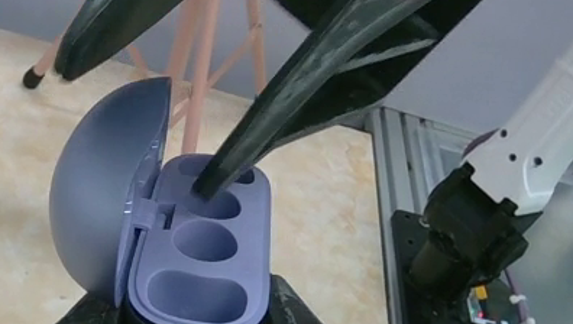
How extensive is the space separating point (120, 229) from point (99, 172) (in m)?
0.011

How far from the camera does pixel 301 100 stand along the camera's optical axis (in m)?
0.129

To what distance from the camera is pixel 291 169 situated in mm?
746

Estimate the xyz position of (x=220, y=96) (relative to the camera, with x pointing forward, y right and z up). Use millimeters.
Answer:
(816, -88, 84)

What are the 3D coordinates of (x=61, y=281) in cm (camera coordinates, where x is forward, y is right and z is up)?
(52.3, -19.8, -10.5)

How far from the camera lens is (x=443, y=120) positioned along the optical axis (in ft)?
3.060

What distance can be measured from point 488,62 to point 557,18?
0.301 feet

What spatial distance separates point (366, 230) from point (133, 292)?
0.613 metres

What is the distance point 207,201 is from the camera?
5.27 inches

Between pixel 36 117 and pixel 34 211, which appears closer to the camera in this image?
pixel 34 211

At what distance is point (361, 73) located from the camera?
0.176m

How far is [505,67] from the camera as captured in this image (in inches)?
34.54

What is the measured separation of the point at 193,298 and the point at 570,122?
47.0 cm

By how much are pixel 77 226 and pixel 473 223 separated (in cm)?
50.3

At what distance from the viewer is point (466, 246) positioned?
0.577 meters

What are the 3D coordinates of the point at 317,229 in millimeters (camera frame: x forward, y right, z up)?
(686, 31, -74)

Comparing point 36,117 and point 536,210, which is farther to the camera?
point 36,117

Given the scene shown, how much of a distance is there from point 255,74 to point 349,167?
161 mm

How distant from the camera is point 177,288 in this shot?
4.54 inches

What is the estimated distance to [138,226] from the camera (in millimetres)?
118
